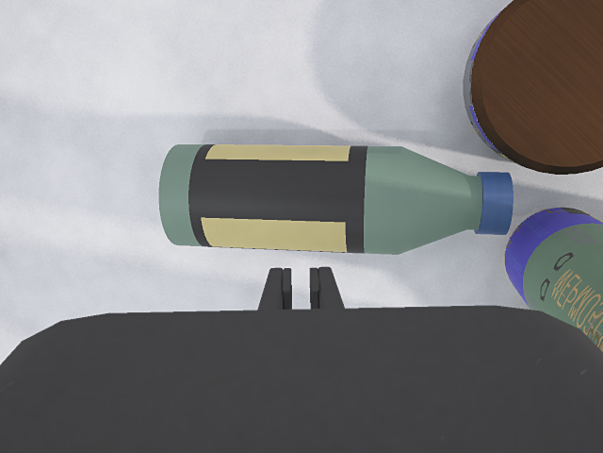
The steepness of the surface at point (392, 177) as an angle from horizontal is 32 degrees.
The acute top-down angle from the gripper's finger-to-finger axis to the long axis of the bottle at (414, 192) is 1 degree.
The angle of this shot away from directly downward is 16 degrees.
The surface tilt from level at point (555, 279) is 90 degrees.
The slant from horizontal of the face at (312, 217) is 10 degrees.
